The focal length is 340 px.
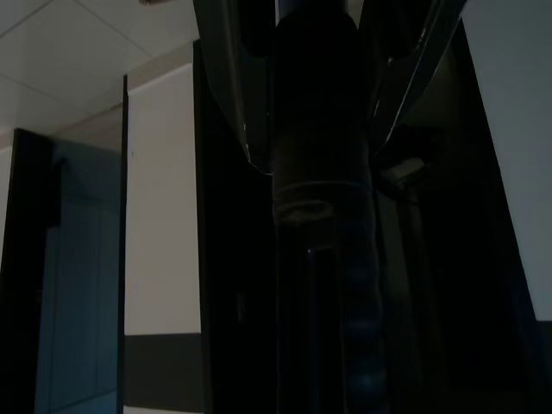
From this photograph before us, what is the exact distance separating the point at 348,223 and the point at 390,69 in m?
0.031

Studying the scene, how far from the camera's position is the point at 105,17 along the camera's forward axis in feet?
2.782

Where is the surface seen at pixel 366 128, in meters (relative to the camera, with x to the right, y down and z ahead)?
(0.019, -0.019, 0.075)

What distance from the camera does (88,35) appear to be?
893mm

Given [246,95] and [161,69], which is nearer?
[246,95]

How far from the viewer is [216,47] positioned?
0.062 metres

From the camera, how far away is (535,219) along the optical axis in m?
0.524

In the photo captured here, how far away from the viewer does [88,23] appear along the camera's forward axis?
0.859 metres

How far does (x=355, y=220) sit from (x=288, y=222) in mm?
13

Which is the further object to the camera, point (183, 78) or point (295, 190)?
point (183, 78)

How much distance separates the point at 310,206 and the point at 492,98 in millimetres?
670

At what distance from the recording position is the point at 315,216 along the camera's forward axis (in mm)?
67

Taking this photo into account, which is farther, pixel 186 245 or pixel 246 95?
pixel 186 245

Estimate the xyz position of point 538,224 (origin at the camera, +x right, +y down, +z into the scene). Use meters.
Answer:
(0.400, 0.018, 0.521)

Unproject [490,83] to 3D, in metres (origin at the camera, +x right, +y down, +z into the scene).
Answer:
(0.373, -0.228, 0.597)

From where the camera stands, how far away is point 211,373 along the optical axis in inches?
28.84

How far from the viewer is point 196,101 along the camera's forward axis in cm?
87.2

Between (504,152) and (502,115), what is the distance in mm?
66

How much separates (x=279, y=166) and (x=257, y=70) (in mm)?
19

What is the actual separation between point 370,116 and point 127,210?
94.5 cm

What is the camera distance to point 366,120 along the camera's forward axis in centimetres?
7.6
